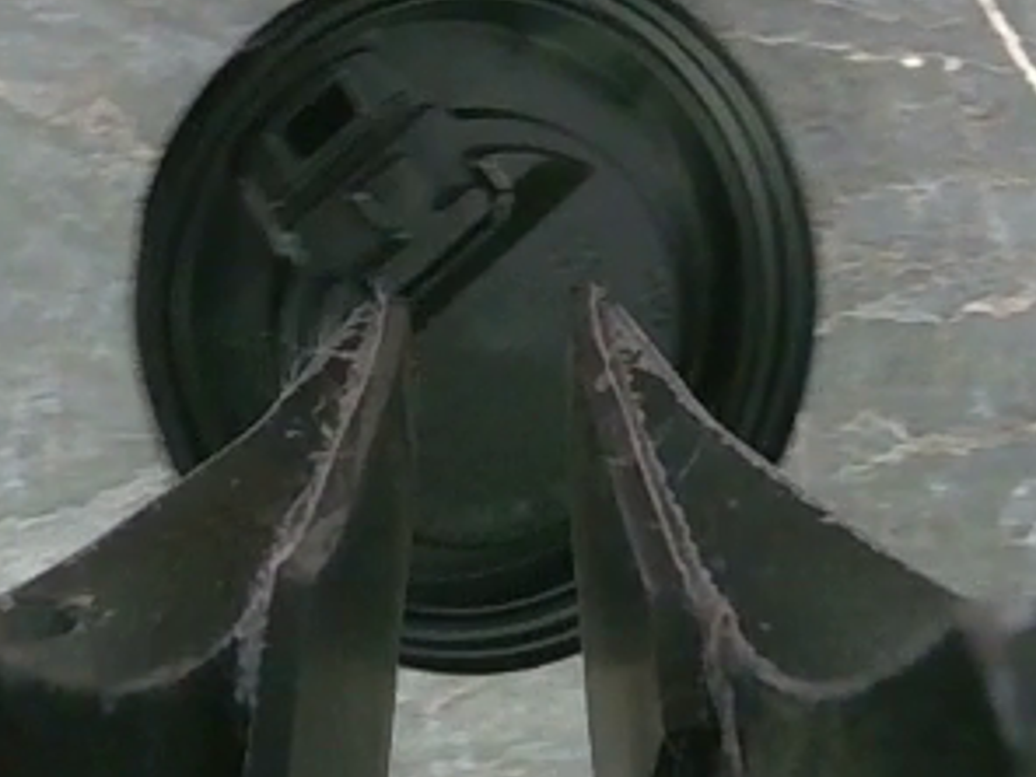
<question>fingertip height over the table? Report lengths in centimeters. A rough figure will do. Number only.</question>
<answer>8</answer>
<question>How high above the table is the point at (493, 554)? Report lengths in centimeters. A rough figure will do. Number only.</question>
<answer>3</answer>
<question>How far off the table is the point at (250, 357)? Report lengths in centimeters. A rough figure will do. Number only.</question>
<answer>2</answer>
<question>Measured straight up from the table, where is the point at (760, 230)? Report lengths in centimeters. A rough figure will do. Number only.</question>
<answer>3</answer>
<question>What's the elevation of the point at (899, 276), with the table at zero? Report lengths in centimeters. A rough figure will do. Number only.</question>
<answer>0</answer>
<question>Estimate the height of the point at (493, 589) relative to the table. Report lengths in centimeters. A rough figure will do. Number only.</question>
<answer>3</answer>
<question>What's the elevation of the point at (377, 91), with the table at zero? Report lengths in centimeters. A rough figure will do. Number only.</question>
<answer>3</answer>
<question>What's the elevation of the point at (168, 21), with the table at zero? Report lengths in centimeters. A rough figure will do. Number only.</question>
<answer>0</answer>
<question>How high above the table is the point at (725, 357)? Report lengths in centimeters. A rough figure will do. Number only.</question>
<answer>3</answer>
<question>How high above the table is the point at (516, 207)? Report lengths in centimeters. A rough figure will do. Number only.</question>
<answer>3</answer>
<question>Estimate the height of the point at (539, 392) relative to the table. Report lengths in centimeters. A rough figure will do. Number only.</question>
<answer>3</answer>
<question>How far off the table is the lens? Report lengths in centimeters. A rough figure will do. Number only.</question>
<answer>23</answer>
